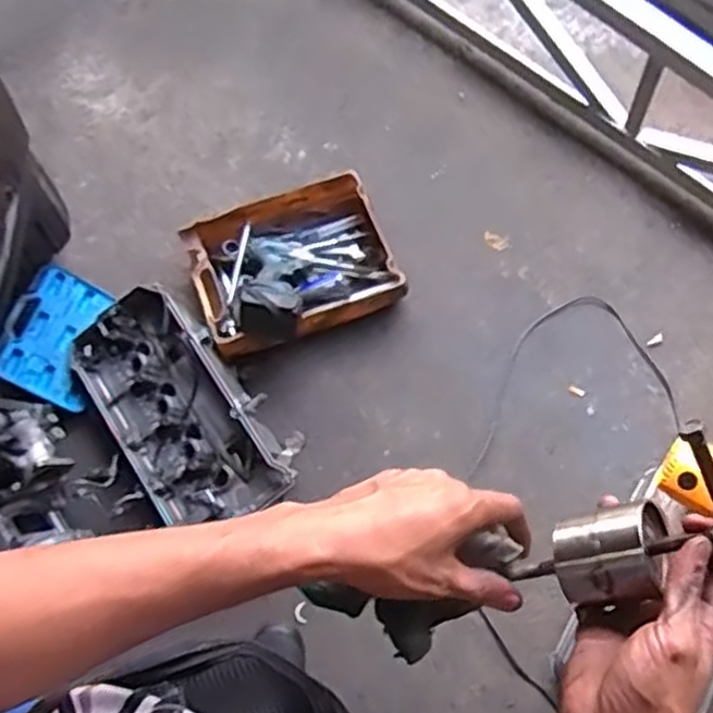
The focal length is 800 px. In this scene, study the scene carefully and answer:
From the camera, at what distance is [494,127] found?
187.3cm

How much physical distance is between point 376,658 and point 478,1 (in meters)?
1.583

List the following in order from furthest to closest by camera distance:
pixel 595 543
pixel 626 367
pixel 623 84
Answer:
pixel 623 84, pixel 626 367, pixel 595 543

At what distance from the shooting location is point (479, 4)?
202.1cm

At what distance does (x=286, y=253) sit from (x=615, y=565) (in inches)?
51.10

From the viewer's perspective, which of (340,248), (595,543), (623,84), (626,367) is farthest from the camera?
(623,84)

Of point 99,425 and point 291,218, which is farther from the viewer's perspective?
point 291,218

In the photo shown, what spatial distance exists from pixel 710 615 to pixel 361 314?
1.252 meters

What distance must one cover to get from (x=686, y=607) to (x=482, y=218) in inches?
56.02

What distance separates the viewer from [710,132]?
71.96 inches

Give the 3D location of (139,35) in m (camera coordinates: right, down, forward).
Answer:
(-0.502, -0.758, 2.032)

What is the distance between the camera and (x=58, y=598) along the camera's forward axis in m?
0.427

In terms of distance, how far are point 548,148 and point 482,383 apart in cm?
61.7

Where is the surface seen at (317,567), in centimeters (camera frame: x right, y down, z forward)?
(-2.1, 12.1, 45.7)

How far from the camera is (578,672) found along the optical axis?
435 millimetres

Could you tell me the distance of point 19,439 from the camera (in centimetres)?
148.3

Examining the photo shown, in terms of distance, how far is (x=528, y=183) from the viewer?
5.913ft

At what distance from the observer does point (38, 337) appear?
1593 mm

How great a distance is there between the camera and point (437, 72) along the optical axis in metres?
1.938

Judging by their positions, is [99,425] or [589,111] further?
[589,111]

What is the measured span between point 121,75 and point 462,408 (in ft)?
3.738

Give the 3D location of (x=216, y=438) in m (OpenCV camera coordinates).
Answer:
(-0.253, 0.153, 1.513)

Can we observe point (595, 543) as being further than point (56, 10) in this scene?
No
